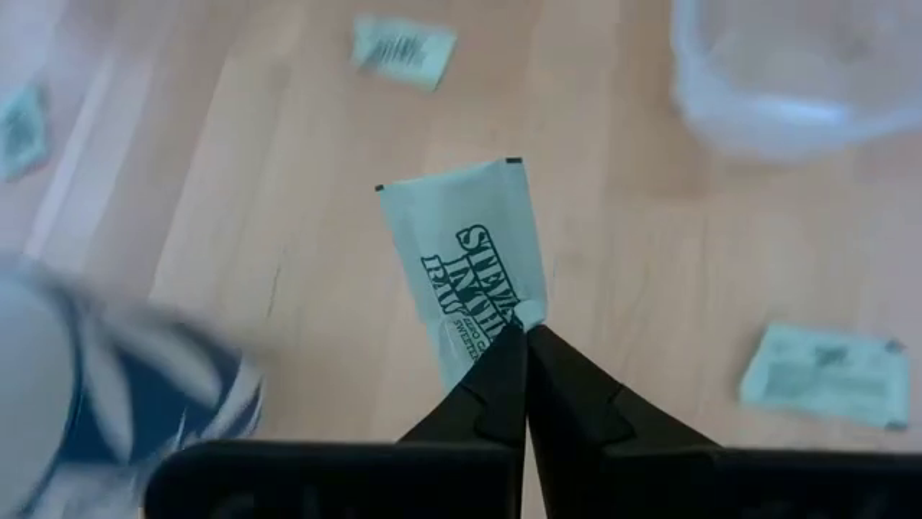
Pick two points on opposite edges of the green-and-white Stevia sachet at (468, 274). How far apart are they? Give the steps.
Physical span ≈ 2.9 cm
Endpoints: (411, 287), (541, 258)
Span in the image = √((541 − 411)² + (287 − 258)²) = 133 px
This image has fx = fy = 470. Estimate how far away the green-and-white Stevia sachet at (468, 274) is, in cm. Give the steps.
Distance = focal length × physical span ÷ span in the image = 470 × 2.9 ÷ 133 = 10.2 cm
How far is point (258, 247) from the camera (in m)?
0.244
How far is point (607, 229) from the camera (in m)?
0.220
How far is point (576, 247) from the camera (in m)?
0.220
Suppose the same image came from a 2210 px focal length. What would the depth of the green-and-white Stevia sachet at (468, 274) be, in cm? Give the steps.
Distance = focal length × physical span ÷ span in the image = 2210 × 2.9 ÷ 133 = 48.2 cm
